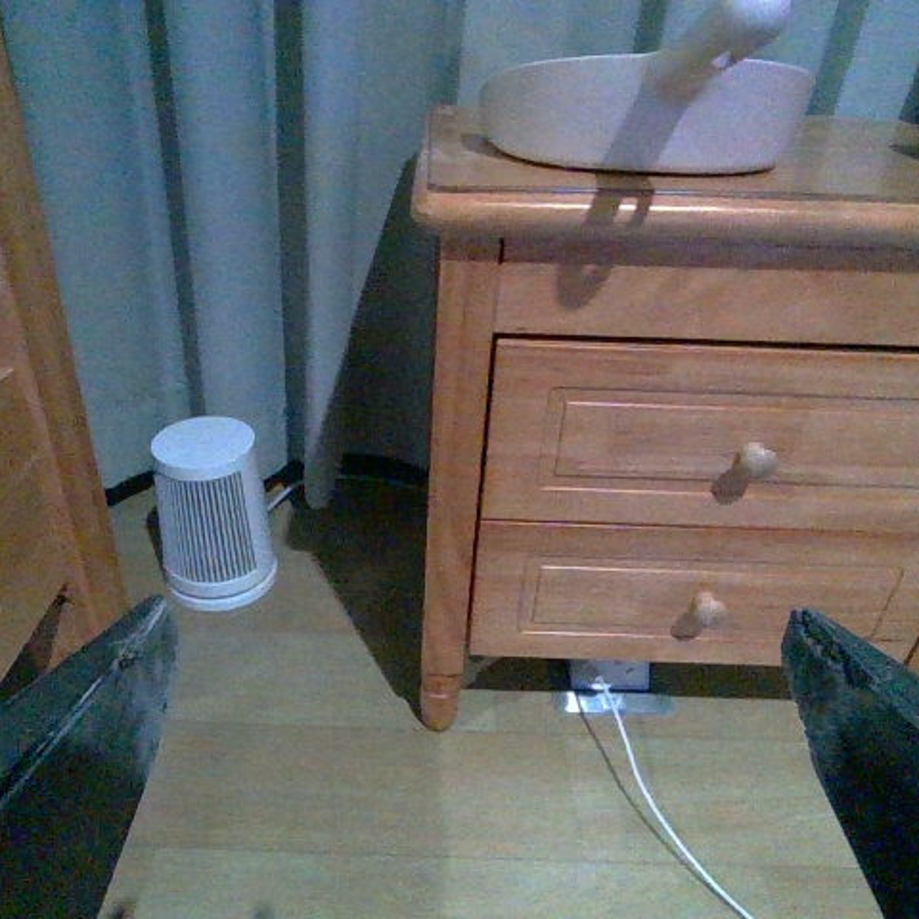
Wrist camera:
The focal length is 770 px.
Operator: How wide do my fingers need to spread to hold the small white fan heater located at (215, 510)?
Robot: 11.7 cm
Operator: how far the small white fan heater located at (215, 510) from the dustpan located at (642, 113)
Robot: 55.6 cm
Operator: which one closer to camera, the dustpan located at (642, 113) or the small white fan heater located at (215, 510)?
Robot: the dustpan
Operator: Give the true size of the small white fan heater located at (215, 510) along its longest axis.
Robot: 21.8 cm
